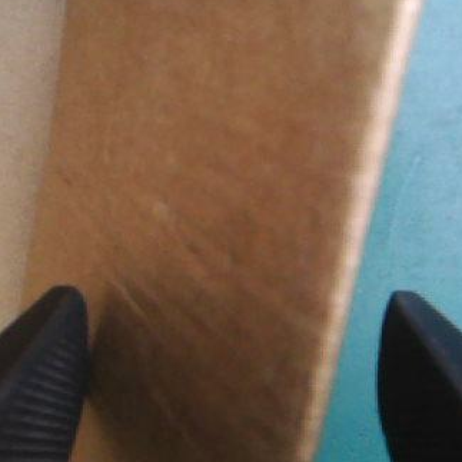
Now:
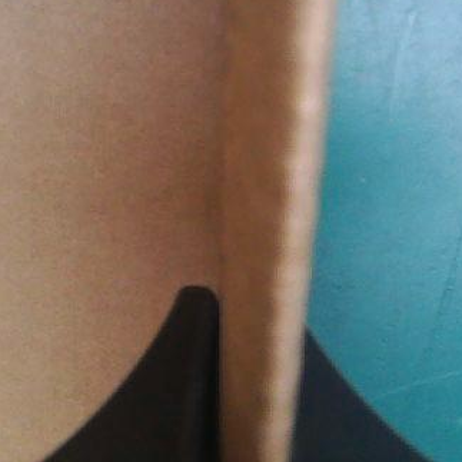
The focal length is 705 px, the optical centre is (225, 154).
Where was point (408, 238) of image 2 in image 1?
hidden
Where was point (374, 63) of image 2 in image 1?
[380, 193]
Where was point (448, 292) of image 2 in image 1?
hidden
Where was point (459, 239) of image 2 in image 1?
hidden
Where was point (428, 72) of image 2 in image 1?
[425, 206]
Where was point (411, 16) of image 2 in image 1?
[416, 159]
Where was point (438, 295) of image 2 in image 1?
hidden
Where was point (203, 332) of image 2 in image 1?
on the gripper
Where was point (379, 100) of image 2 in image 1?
[382, 225]
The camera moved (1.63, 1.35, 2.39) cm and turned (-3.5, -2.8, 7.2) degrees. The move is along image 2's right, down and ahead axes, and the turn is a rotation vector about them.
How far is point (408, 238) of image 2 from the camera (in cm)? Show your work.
In image 1: hidden, so can't triangulate
Estimated depth: about 16.5 cm
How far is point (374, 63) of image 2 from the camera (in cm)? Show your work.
In image 1: (380, 193)
Lens distortion: small
Corrected for the turn = (380, 193) rotated by (3.5, 2.8, -7.2) degrees = (417, 128)
Parallax in y = 128 - 63 = 65 px
Pixels from centre = 128 - 154 = -26 px
Depth = (focal length * move down - pixels from centre * move ahead) / parallax = (705 * 1.35 - (-26) * 2.39) / 65 = (951.75 - (-62.14)) / 65 = 1013.89 / 65 = 15.6 cm
